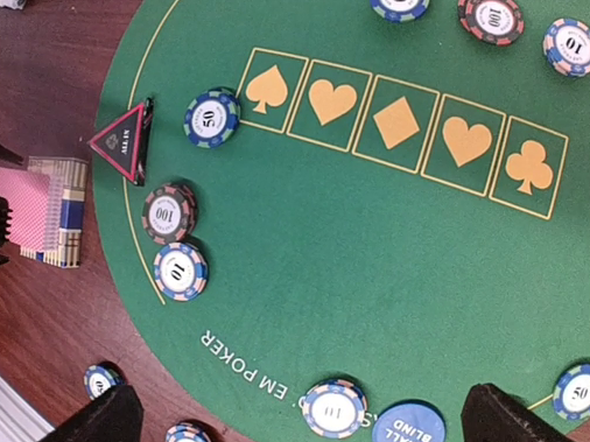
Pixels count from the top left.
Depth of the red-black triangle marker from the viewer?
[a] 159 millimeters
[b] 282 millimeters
[b] 282 millimeters

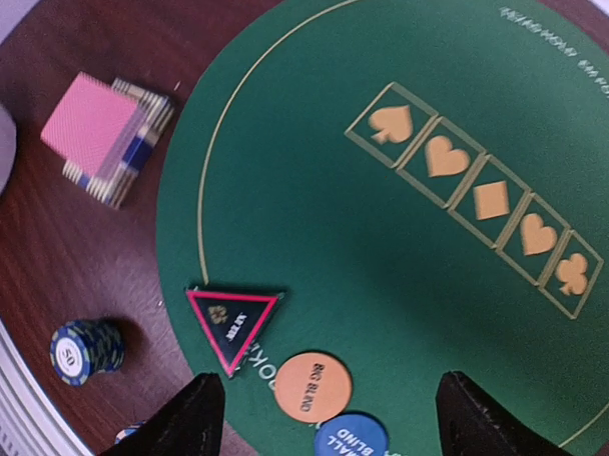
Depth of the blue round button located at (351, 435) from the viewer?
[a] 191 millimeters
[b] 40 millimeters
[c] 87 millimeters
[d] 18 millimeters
[a] 191 millimeters

